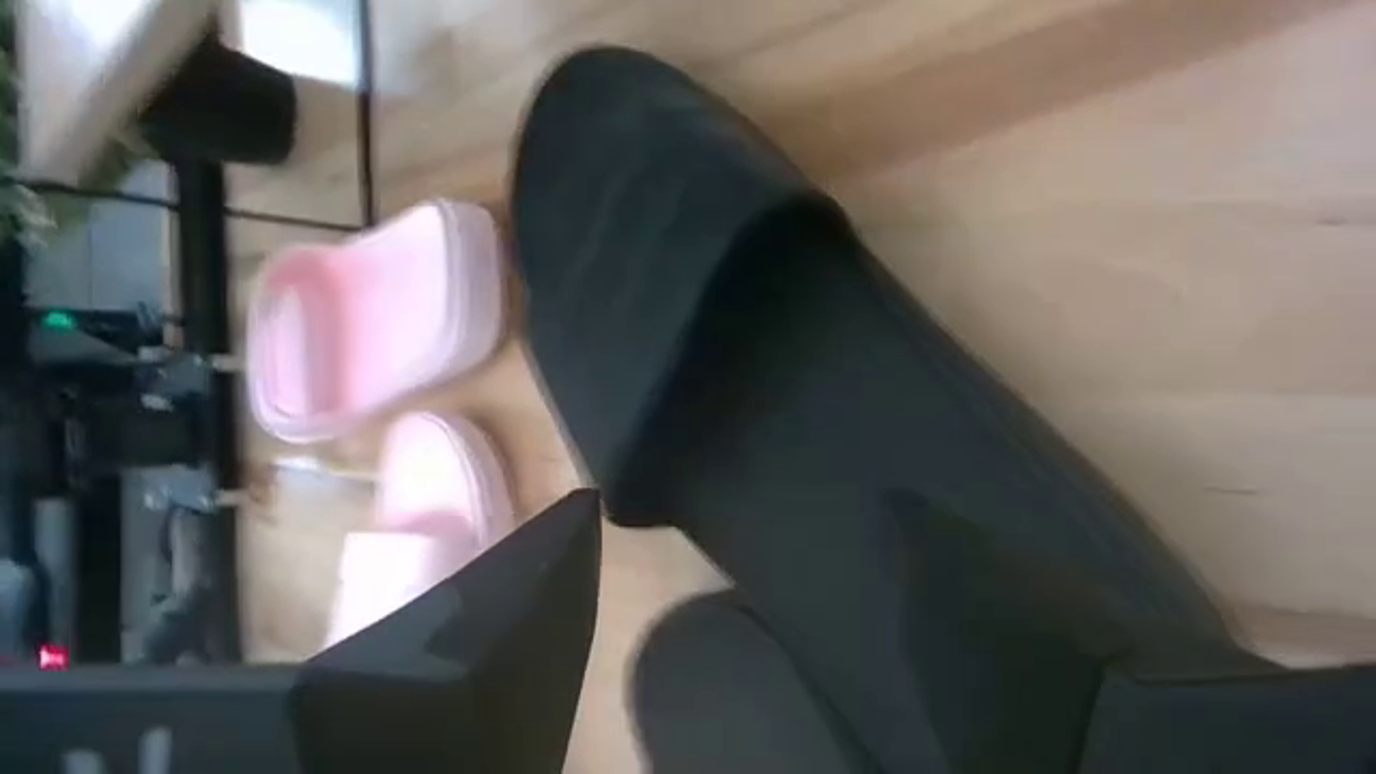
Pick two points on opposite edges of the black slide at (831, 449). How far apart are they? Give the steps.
True size ≈ 9.0 cm
Edges: (716, 562), (948, 336)
Size in pixels = √((948 - 716)² + (562 - 336)²) = 324 px
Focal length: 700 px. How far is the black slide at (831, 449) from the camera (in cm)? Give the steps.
Distance = focal length × true size / size in pixels = 700 × 9.0 / 324 = 19.4 cm
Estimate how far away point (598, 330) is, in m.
0.191
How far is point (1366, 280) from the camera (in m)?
0.137
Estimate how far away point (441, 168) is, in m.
0.352
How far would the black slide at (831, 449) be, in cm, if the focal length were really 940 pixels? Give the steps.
Distance = focal length × true size / size in pixels = 940 × 9.0 / 324 = 26.1 cm
